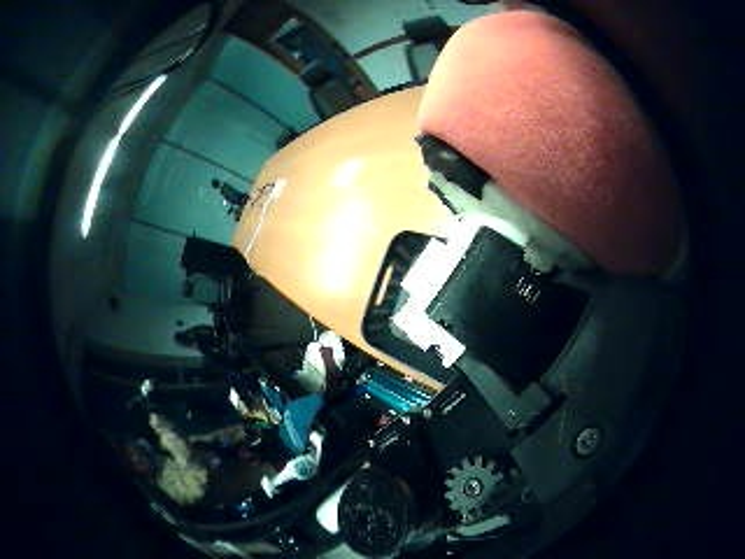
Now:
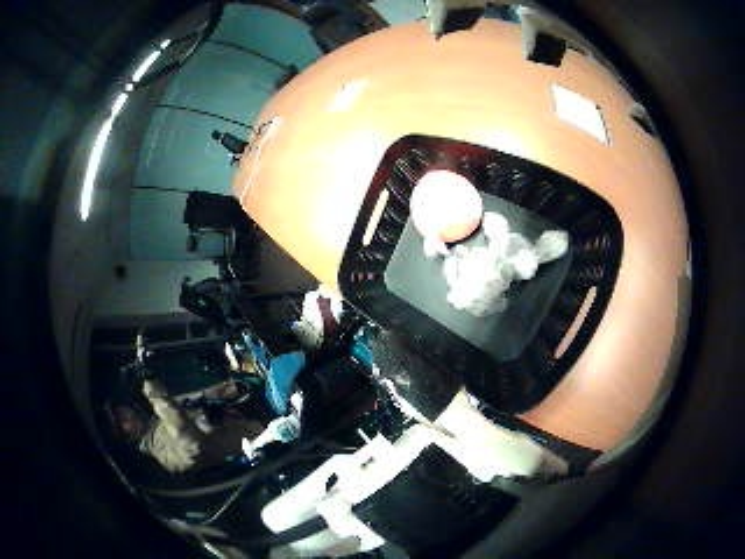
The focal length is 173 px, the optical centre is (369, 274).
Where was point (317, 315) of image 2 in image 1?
[320, 363]
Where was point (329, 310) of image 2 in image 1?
[331, 359]
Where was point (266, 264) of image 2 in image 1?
[262, 314]
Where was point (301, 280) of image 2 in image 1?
[302, 332]
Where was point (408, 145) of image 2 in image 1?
[405, 235]
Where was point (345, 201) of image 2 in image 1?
[354, 267]
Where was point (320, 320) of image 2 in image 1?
[323, 367]
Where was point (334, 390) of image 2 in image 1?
[350, 426]
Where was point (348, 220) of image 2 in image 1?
[357, 282]
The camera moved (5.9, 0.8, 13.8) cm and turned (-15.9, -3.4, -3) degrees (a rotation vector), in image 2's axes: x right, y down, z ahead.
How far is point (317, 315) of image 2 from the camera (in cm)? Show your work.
Same point in image 1: (320, 363)
Lens distortion: too large to triangulate
Depth ≈ 116.1 cm
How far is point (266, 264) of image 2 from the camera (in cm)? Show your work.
Same point in image 1: (262, 314)
Lens distortion: too large to triangulate
Depth ≈ 268.2 cm
